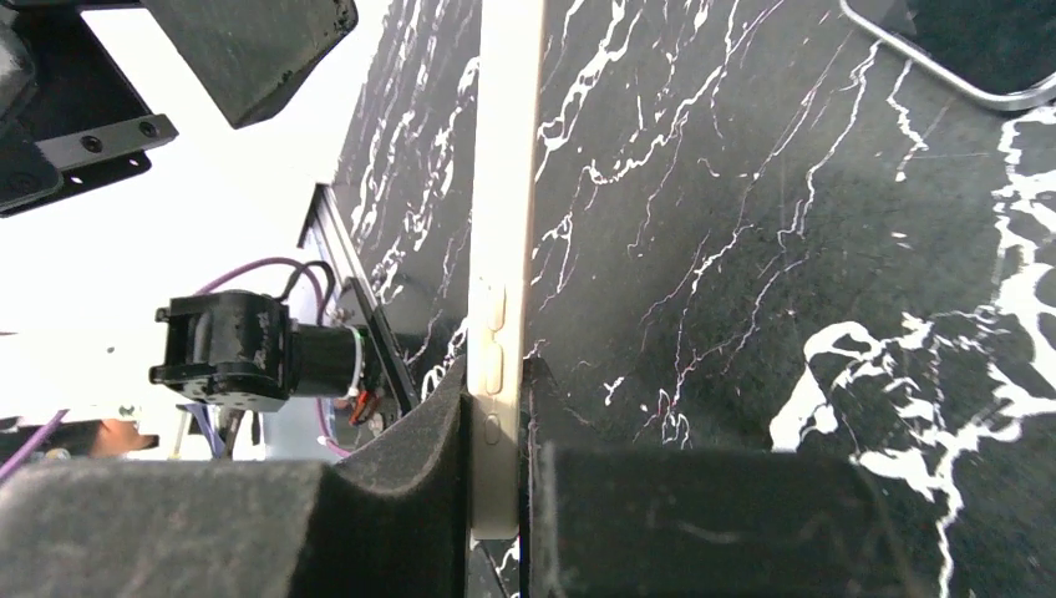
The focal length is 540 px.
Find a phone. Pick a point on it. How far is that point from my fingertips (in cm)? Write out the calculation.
Where the fingertips would meet: at (500, 368), depth ≈ 14.9 cm
Phone: at (499, 298), depth ≈ 11.1 cm
Forward = object depth - fingertip depth = 11.1 - 14.9 = -3.8 cm
Right of the fingertips ≈ 0.2 cm
Down from the fingertips ≈ -1.9 cm
Straight-line distance = √(forward² + right² + down²) = √((-3.8)² + 0.2² + (-1.9)²) = 4.3 cm
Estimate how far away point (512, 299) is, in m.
0.11
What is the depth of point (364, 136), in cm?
56.5
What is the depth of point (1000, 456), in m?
0.13
